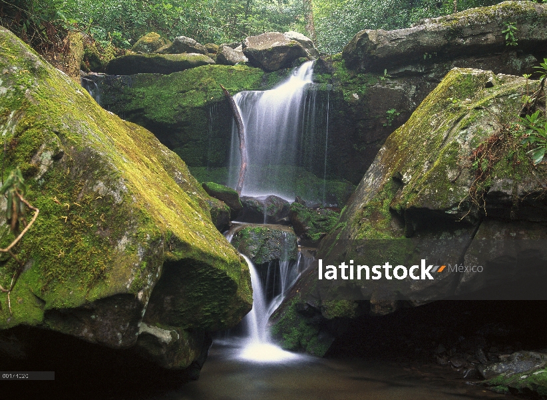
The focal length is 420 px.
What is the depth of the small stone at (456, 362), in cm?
580.5
